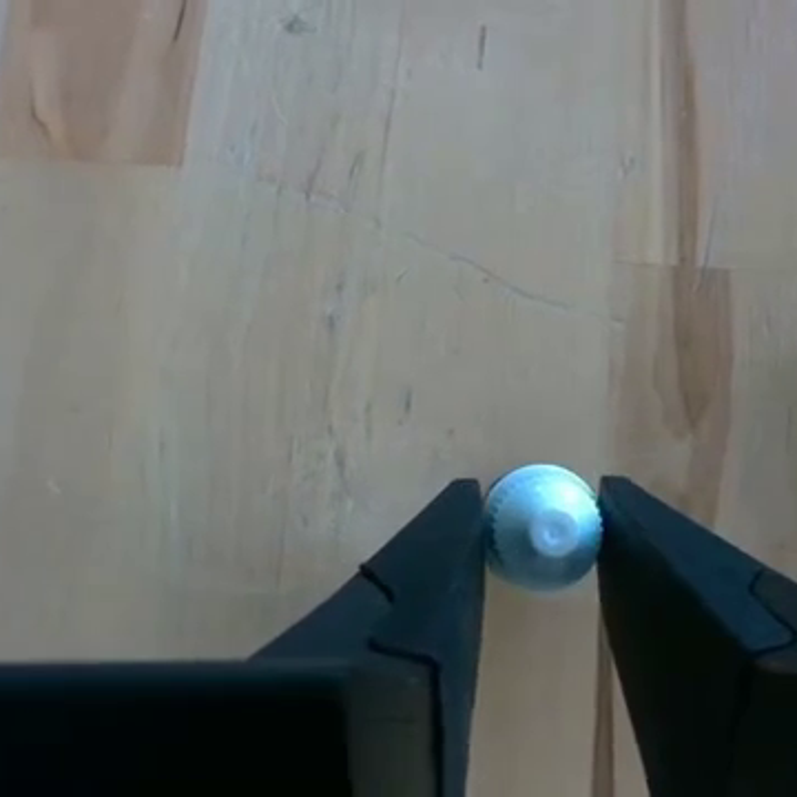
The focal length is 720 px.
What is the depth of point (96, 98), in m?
0.15
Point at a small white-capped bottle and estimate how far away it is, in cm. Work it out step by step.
Pixel: (541, 528)
Edge pixels: (544, 466), (544, 590)
Apparent size = 590 - 466 = 124 px
Physical size ≈ 1.6 cm
Distance from the camera = focal length × physical size / apparent size = 720 × 1.6 / 124 = 9.3 cm
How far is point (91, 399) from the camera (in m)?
0.14
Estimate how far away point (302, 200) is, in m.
0.14
